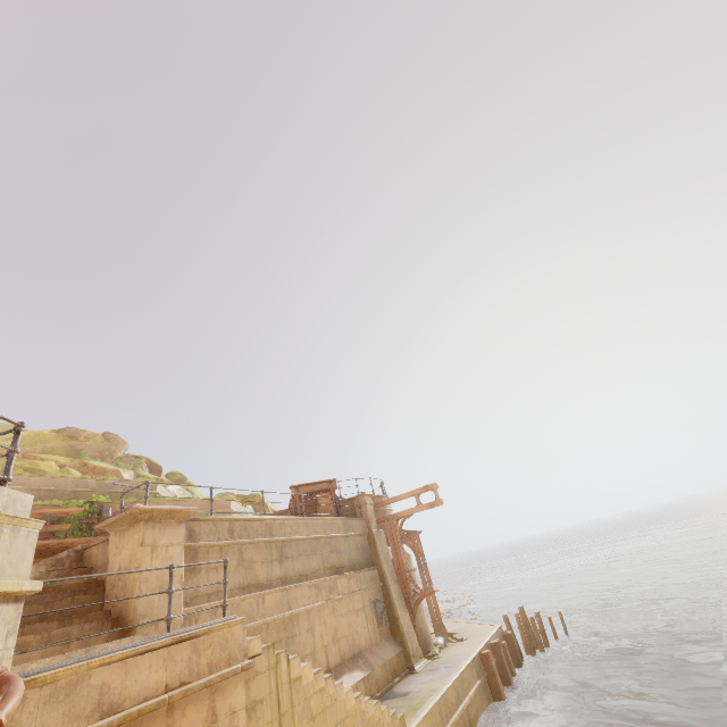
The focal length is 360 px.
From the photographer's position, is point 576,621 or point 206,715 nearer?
point 206,715

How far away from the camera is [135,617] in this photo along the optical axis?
729cm

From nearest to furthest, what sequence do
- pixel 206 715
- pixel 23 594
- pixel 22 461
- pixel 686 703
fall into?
pixel 23 594 → pixel 206 715 → pixel 686 703 → pixel 22 461

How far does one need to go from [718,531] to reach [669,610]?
170ft

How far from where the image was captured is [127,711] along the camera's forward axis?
15.5ft

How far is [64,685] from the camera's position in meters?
4.42

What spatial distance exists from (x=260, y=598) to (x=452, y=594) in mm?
64819

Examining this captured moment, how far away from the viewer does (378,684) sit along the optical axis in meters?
12.5

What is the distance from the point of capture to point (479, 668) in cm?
1424

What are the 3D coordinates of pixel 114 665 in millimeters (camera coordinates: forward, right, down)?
(4898, -3360, 4064)

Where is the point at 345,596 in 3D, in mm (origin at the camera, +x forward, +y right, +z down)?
(13391, -649, 8599)

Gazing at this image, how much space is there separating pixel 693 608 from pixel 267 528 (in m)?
27.4

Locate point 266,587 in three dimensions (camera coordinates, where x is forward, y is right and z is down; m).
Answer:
(11.00, -2.94, 6.79)

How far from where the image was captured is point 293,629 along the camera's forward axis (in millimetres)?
10953

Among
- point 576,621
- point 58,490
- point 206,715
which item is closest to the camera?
point 206,715

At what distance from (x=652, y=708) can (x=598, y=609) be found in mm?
18623

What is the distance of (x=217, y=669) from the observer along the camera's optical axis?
6004 mm

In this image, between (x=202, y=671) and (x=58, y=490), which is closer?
(x=202, y=671)

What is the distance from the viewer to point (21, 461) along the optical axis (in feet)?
70.3

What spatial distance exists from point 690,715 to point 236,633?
15.2 m

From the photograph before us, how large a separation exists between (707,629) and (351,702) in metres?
21.2

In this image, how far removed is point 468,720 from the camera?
11.9 meters

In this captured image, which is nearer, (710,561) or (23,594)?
(23,594)
